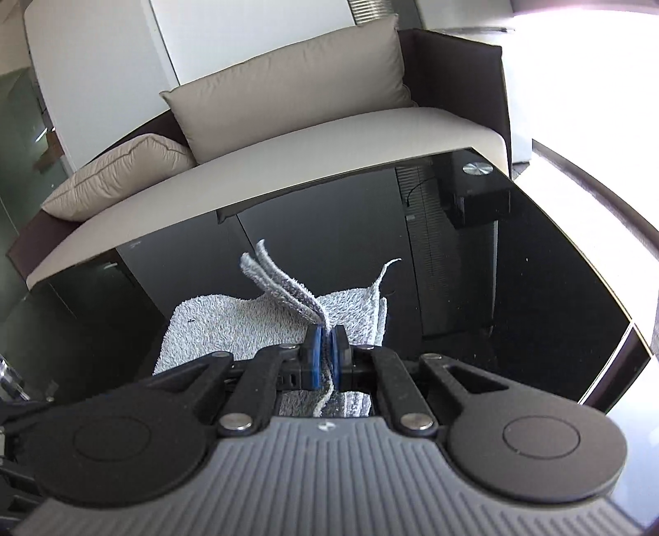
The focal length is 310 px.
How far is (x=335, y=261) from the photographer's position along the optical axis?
0.266 metres

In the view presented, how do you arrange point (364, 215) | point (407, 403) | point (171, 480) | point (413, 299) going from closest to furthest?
point (171, 480) < point (407, 403) < point (413, 299) < point (364, 215)

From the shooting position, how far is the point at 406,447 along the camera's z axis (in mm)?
49

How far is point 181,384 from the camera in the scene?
0.243 feet

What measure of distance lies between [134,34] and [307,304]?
1.518 m

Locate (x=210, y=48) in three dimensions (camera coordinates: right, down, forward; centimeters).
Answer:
(-52.7, -96.0, 105.0)

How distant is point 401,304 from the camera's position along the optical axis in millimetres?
237

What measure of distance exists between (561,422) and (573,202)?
5.031ft

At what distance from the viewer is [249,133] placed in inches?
31.54

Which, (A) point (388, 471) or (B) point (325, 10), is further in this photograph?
(B) point (325, 10)

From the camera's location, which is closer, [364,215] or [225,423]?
[225,423]

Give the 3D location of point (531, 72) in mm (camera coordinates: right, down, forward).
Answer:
(862, -801, 890)

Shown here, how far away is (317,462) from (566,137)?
151.5 centimetres

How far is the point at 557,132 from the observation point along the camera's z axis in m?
0.966

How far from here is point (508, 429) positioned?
4.8 cm

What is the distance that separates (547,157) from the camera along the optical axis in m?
1.042

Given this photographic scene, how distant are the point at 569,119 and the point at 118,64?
2.039 meters

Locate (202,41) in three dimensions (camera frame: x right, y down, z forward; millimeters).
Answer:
(-570, -1001, 1030)

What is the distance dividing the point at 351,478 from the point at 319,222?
287 millimetres

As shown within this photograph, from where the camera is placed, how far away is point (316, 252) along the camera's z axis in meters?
0.273

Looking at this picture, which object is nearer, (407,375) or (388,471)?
(388,471)

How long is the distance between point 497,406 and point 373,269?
21.5 cm

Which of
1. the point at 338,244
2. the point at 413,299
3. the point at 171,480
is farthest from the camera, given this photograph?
the point at 338,244
